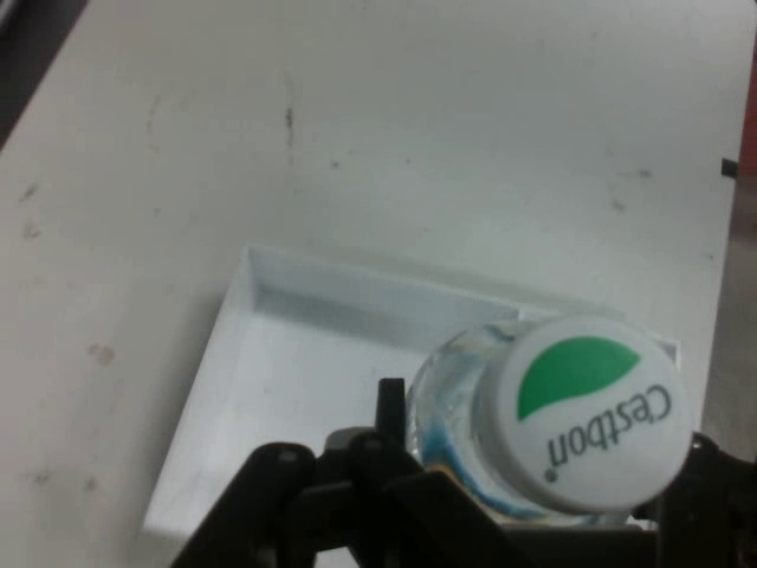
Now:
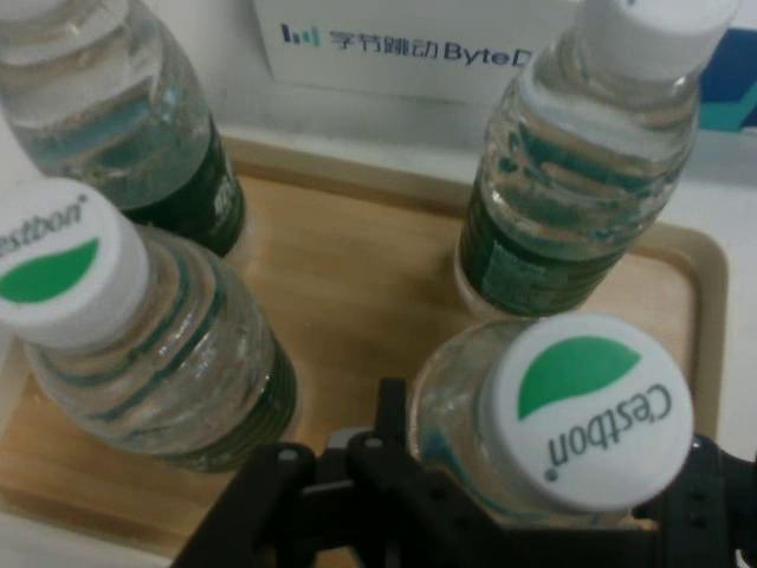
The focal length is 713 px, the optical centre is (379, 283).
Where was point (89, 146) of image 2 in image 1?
out of view
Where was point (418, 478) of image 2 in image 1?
on the gripper
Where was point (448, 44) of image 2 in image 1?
out of view
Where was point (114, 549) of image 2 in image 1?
out of view
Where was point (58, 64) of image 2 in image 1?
out of view
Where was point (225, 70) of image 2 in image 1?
[138, 530]
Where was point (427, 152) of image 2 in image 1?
out of view
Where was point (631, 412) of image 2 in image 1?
moved
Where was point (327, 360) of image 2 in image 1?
out of view
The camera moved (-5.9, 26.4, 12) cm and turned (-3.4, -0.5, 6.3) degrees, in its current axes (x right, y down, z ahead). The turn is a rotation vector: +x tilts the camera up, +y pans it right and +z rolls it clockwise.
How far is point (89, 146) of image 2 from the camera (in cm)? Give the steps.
Same point in image 1: out of view, so can't triangulate
Depth ≈ 21.5 cm
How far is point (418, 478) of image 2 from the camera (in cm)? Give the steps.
Same point in image 1: it moves with the camera, so can't triangulate
Depth ≈ 11.7 cm
